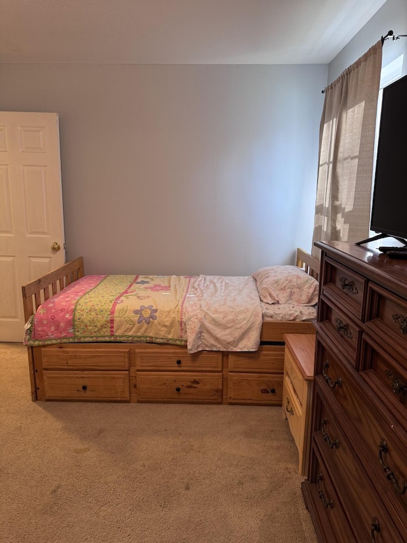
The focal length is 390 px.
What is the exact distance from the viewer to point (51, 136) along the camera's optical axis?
130 inches

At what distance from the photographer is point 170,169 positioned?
3492 millimetres

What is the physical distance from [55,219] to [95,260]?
1.67 feet

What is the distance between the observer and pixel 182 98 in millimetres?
3381

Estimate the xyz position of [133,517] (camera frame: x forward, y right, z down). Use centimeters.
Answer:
(169, -31, 107)

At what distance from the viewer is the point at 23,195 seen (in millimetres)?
3420

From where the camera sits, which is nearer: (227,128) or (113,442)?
(113,442)

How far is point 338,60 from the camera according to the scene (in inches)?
119

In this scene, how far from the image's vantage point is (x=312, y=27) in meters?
2.57

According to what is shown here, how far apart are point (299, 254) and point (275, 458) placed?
1.86 meters

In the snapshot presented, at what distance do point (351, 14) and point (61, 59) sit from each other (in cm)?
229

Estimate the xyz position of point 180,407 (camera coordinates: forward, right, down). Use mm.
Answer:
(2574, -151, 909)

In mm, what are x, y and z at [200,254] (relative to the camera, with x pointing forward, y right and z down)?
(3621, -27, -161)

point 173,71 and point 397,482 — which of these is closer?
point 397,482

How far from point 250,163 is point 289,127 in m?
0.45

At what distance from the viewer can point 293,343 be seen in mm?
2289

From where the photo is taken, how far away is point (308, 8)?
2.31m

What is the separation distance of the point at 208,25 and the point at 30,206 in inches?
82.0

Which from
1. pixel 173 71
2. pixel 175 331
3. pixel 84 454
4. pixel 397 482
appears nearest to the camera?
pixel 397 482

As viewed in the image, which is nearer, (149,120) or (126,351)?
(126,351)

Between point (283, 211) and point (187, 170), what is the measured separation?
949 mm

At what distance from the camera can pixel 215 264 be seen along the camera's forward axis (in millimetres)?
3637

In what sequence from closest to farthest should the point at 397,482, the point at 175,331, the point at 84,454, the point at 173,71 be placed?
1. the point at 397,482
2. the point at 84,454
3. the point at 175,331
4. the point at 173,71
